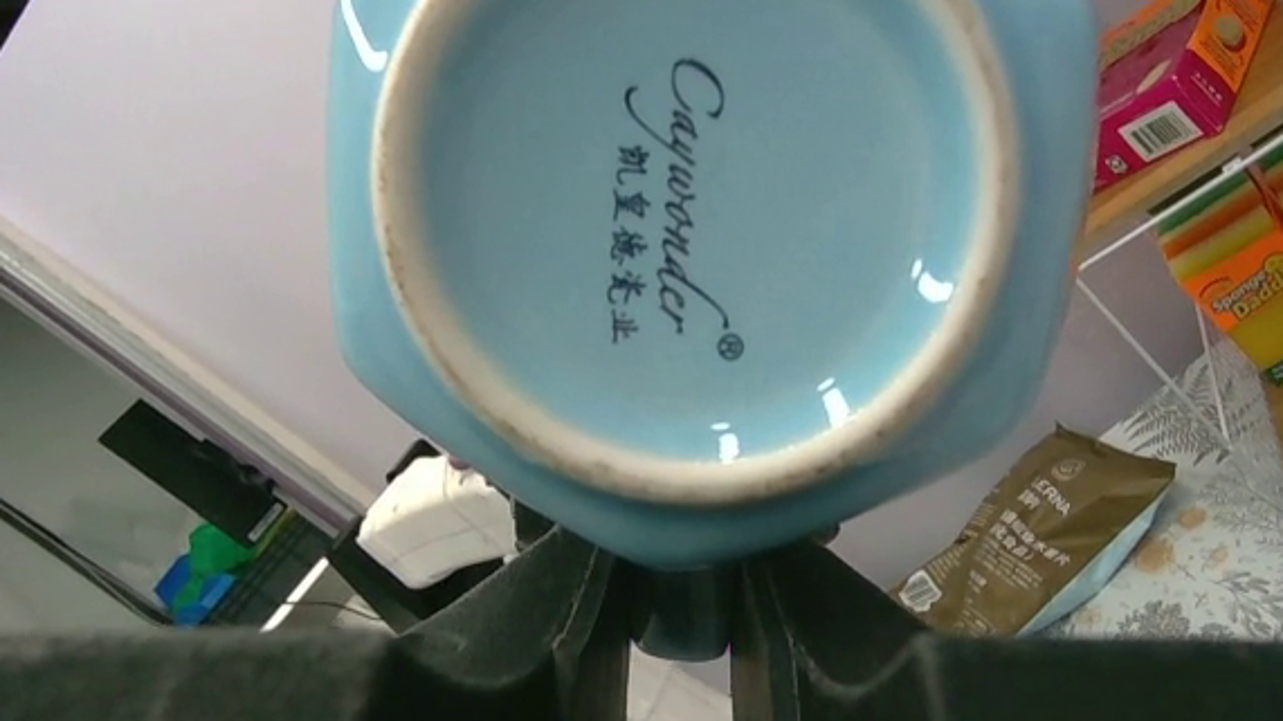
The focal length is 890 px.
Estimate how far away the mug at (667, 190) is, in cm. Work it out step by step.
True span ~ 6.0 cm
Edges: (329, 190), (1086, 190)
Apparent span = 1086 - 329 = 757 px
Depth = focal length * true span / apparent span = 890 * 6.0 / 757 = 7.1 cm
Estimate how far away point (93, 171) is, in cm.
80.7
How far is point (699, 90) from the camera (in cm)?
6.4
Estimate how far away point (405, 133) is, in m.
0.064
